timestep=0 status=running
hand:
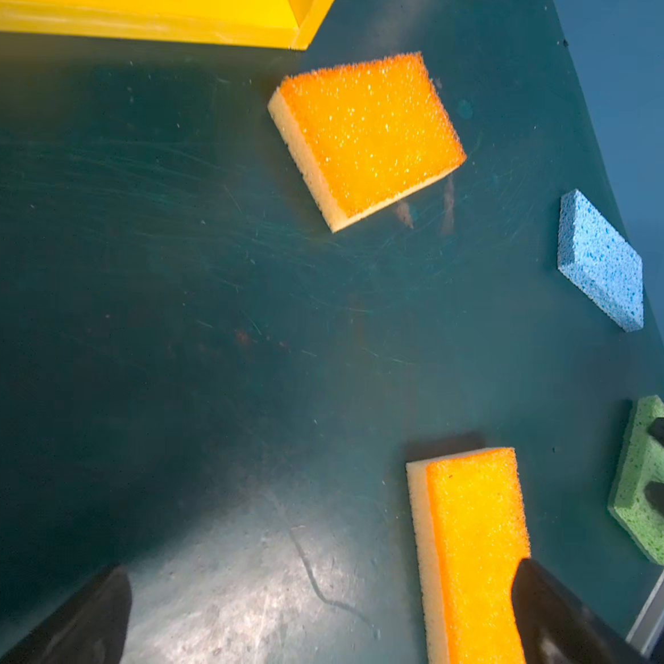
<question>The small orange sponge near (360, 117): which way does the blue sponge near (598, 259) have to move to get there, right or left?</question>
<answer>left</answer>
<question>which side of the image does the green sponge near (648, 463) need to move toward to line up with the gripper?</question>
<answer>left</answer>
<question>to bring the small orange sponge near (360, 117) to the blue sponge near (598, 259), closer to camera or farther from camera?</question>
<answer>farther</answer>
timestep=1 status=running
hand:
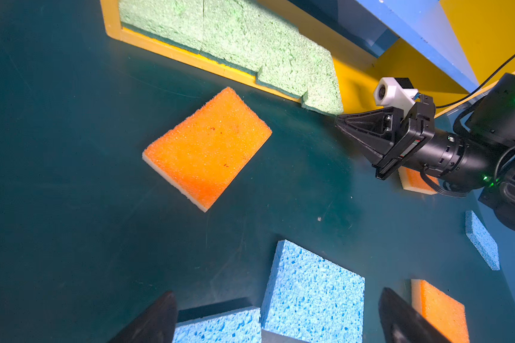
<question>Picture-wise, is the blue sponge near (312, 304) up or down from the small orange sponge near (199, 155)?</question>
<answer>down</answer>
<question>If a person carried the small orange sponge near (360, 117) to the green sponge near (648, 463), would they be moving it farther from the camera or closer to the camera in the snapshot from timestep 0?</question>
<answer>farther</answer>
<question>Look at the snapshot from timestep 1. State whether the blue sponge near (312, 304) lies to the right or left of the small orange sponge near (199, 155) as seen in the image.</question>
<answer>right</answer>
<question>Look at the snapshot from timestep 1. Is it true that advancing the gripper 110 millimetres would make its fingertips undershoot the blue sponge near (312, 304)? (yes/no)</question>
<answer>no</answer>
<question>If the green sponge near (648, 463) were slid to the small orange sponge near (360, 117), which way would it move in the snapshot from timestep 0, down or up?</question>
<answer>up</answer>
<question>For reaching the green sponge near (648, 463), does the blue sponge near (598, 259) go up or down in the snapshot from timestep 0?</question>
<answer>down</answer>
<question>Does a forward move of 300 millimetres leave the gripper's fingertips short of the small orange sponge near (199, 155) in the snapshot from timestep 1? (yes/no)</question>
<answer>no</answer>
